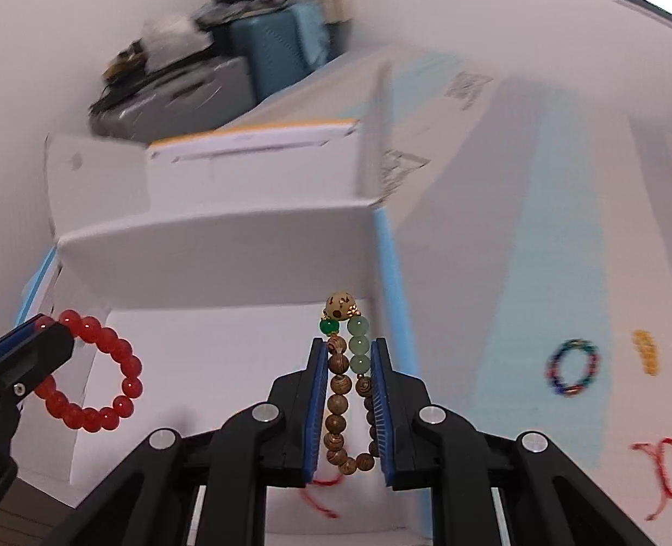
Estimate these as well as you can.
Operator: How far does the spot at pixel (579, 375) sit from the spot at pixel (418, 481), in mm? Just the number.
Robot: 290
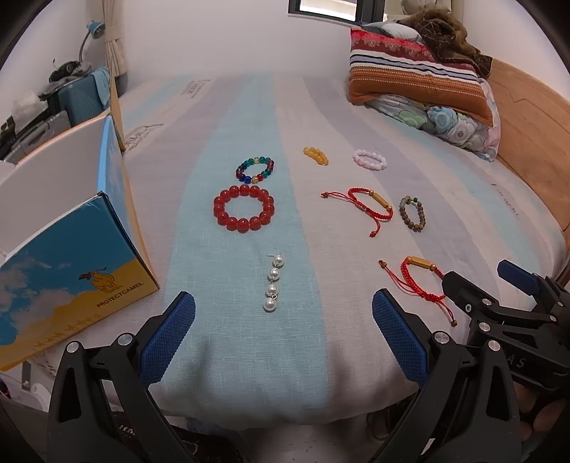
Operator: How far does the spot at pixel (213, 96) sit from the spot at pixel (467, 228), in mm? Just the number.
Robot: 897
